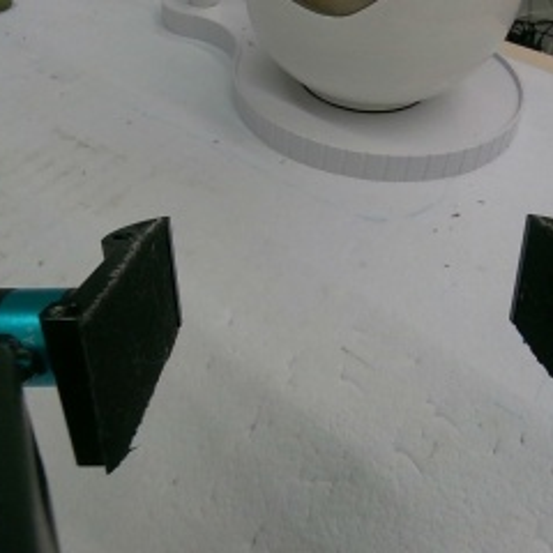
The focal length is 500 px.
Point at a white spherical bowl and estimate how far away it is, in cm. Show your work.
Location: (376, 58)
Opposite edges: (273, 55), (489, 55)
Span in pixels = 489 - 273 = 216 px
Actual span ≈ 10.1 cm
Distance from the camera = focal length * actual span / span in pixels = 500 * 10.1 / 216 = 23.4 cm
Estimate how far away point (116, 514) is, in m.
0.141
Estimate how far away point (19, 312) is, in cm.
8.1
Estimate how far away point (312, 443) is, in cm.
15.8
